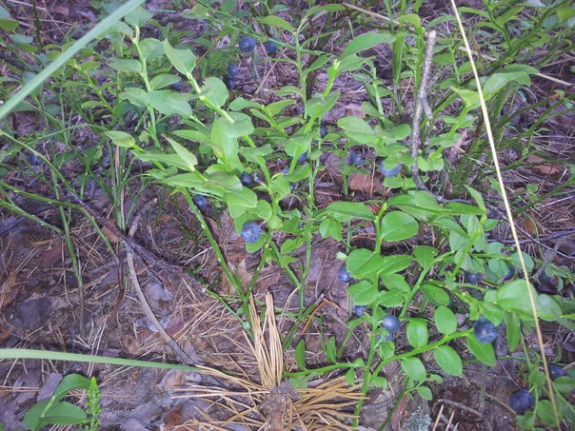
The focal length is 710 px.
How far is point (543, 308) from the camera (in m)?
0.322
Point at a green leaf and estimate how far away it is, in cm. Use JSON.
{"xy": [366, 43], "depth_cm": 34.8}
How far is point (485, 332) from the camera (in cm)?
33.8
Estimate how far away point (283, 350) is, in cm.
46.2
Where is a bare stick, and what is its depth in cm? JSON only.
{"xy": [421, 108], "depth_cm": 35.4}
